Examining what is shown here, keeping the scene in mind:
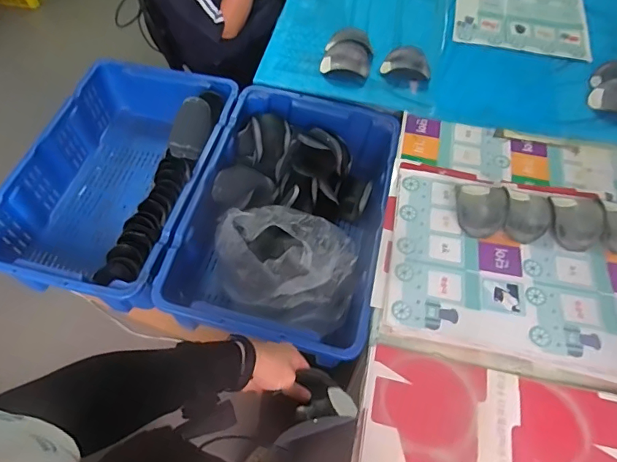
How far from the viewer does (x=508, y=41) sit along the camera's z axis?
1.455 meters

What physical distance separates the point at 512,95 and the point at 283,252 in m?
0.811

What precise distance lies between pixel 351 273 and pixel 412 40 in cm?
80.5

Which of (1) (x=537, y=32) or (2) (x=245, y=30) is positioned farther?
(2) (x=245, y=30)

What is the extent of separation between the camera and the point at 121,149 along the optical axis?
1.327 metres

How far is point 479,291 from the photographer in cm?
96.7

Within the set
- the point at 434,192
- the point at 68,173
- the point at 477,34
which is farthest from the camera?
the point at 477,34

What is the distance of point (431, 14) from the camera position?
5.002 ft

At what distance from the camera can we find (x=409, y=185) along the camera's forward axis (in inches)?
42.74

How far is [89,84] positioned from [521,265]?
1200 millimetres

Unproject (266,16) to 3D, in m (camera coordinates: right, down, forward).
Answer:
(-0.150, -0.758, 1.618)

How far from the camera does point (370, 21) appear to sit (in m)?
1.509

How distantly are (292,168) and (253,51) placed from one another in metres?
0.704

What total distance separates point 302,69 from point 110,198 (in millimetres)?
657

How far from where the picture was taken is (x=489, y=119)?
1.254 metres

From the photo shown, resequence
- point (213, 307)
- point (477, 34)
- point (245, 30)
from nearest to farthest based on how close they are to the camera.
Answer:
point (213, 307), point (477, 34), point (245, 30)

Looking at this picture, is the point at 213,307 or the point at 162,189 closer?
the point at 213,307

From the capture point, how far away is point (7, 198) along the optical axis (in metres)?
1.048

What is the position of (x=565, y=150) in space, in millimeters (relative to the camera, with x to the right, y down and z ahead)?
(649, -205, 1200)

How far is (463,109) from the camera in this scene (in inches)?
49.99

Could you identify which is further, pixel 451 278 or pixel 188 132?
pixel 188 132

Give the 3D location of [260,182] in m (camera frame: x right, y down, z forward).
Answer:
(-0.121, -0.120, 1.146)

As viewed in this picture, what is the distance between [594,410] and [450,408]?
0.834ft
